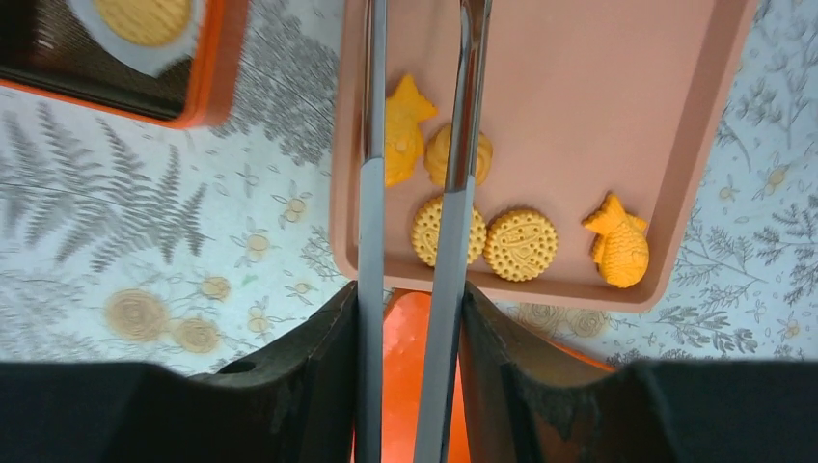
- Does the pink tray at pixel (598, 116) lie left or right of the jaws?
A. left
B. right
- B
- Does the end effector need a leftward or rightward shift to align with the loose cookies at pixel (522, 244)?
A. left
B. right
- B
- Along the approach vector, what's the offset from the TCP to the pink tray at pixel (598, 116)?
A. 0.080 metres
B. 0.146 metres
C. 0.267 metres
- B
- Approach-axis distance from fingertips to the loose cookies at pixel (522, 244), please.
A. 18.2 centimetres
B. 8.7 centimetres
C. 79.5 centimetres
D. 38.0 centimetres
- B
